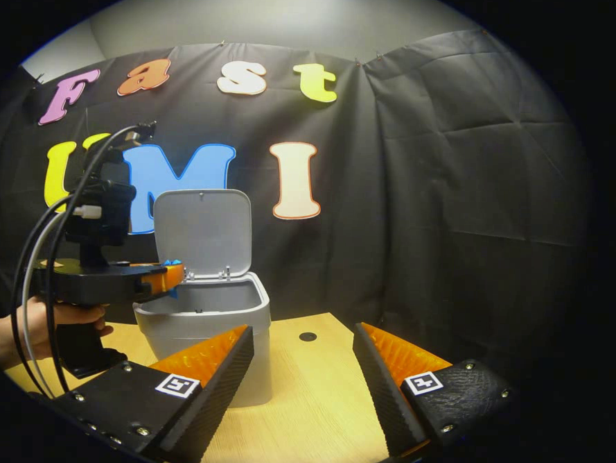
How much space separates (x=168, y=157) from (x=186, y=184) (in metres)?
0.124

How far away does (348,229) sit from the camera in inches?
31.23

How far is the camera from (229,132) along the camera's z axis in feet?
1.990

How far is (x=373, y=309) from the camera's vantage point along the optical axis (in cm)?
86.6

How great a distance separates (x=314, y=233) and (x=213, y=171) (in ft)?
1.327

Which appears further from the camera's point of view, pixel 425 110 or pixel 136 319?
pixel 425 110

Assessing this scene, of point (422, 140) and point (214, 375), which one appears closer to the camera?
point (214, 375)

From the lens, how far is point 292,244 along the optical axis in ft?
2.377

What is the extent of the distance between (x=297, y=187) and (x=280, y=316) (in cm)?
51.8

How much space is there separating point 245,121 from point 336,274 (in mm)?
690

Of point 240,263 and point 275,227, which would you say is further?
point 275,227

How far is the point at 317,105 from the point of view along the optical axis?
2.370ft

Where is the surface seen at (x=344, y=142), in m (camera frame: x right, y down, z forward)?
(0.140, -0.384, 0.772)

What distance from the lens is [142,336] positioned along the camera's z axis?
0.453 metres

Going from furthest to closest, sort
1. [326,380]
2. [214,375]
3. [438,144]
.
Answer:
1. [438,144]
2. [326,380]
3. [214,375]

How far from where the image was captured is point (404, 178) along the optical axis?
2.444ft

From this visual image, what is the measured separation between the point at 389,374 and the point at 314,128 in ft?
2.684

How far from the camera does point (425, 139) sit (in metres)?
0.657

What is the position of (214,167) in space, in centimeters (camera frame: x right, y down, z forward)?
(-28.0, -21.8, 59.4)

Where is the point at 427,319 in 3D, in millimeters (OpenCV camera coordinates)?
(449, 372, 679)

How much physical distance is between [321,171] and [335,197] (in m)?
0.115

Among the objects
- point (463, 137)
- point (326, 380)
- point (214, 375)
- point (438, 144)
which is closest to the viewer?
point (214, 375)

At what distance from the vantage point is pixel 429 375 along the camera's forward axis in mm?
63
